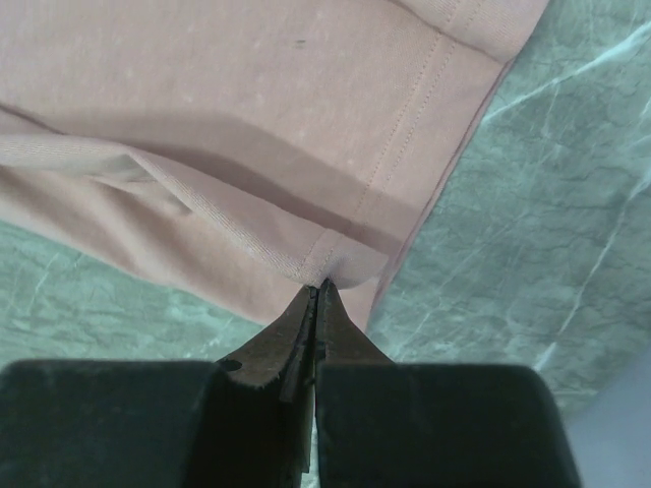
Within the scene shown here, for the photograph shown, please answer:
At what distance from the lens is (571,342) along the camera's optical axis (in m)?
0.20

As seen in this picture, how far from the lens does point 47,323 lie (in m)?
0.22

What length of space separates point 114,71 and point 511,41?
0.490 ft

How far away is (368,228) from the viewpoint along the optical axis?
0.589 ft

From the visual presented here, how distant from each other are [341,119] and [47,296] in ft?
0.59

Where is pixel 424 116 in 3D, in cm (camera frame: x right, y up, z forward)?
(3.6, 5.0, 15.7)

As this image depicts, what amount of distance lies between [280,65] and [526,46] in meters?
0.09

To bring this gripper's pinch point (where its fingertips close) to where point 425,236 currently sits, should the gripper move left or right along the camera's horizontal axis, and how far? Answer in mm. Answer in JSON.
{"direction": "right", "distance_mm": 47}

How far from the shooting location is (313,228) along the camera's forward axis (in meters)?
0.15

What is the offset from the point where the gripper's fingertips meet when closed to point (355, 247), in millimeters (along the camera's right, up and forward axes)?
(14, 16, 0)

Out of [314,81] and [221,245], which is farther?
[221,245]

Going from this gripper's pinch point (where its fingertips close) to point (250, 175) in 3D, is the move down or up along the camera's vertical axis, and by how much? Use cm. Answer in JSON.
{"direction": "up", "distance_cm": 4.7}

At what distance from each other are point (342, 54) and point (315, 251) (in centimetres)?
7.5

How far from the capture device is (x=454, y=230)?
18.0cm

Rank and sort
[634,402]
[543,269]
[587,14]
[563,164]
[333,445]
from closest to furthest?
[333,445] → [587,14] → [563,164] → [543,269] → [634,402]

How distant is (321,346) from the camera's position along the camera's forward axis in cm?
8.6

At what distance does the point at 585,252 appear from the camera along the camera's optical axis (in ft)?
0.59

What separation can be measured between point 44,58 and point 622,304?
276mm

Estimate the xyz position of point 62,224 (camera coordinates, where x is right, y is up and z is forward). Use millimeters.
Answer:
(-124, 8, 181)

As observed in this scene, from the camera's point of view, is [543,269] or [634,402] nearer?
[543,269]

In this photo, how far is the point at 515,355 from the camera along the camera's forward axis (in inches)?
8.13

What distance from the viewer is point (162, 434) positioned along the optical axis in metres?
0.03

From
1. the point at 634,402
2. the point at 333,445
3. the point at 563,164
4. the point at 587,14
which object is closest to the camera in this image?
the point at 333,445

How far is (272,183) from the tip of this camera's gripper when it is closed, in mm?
55

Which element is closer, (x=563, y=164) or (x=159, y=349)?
(x=563, y=164)

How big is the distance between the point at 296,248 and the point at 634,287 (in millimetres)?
161

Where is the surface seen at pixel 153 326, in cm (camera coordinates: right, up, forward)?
(-9.7, -4.6, 21.4)
